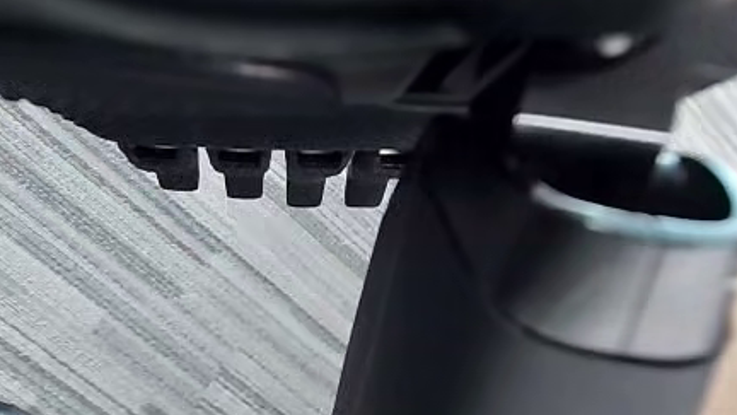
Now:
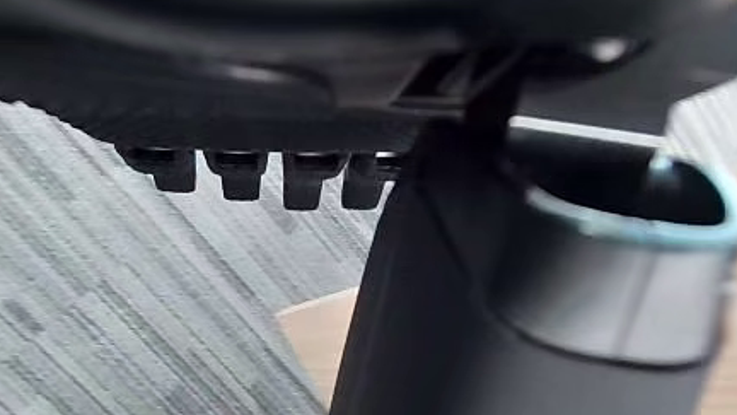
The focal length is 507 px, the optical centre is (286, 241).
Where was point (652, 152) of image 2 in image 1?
on the gripper
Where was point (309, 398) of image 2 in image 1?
out of view
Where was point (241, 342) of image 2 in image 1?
hidden
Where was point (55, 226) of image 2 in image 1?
[172, 325]
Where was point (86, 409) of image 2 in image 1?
out of view
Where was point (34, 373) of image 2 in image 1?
out of view
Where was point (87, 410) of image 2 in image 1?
out of view
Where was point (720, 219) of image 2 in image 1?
on the gripper
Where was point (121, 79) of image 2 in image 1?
on the gripper
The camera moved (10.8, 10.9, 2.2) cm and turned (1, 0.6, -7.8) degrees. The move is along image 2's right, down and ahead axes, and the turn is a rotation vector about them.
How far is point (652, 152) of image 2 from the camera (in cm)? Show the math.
In image 1: it moves with the camera, so can't triangulate
Depth by eye ≈ 4.6 cm
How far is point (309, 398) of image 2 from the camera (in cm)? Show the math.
In image 1: out of view, so can't triangulate
Depth by eye ≈ 69.0 cm
